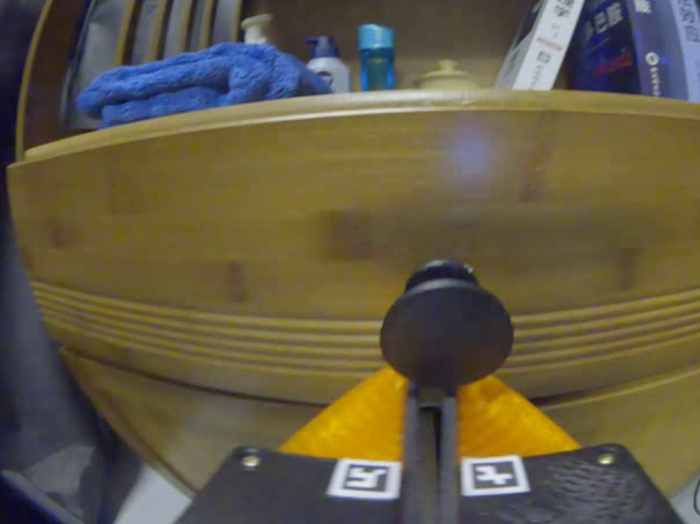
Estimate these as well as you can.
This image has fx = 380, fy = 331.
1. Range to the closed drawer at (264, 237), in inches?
Approx. 5.7in
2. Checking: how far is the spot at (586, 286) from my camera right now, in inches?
Approx. 5.1in
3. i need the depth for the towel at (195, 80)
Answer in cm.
Approx. 19.7cm
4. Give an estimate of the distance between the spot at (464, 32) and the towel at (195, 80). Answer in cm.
Approx. 39.4cm
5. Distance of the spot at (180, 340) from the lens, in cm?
Approx. 18.2cm
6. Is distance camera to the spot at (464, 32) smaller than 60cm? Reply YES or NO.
YES
